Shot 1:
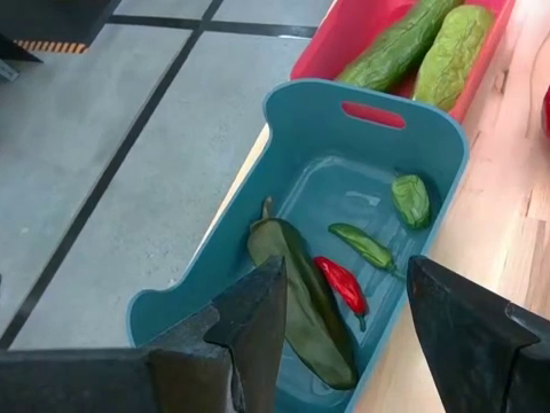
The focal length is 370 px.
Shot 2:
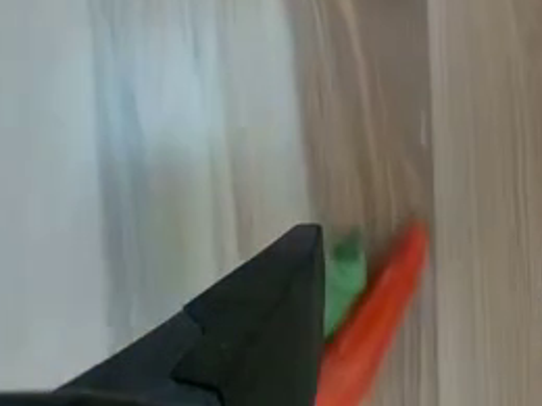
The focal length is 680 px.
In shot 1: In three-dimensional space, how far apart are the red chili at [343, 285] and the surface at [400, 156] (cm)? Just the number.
10.0
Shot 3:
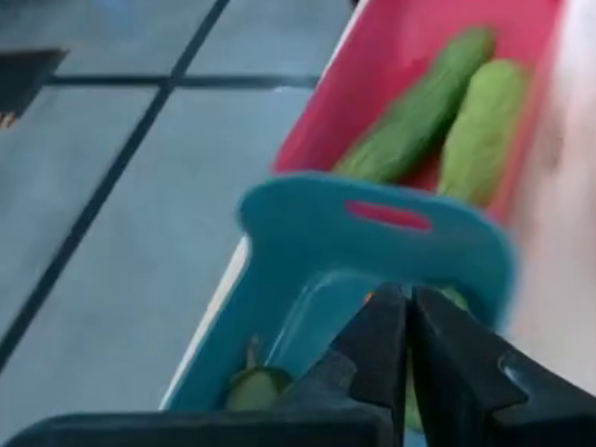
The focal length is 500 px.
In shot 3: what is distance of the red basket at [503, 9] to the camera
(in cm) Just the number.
31.4
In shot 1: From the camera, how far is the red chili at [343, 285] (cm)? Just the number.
25.3
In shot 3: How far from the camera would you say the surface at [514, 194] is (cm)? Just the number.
29.0
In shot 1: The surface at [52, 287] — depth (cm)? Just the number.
151.7
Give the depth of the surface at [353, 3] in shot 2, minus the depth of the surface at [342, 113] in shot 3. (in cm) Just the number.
-15.3
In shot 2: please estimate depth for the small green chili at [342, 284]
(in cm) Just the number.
17.2
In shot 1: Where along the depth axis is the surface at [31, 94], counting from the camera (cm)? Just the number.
217.2
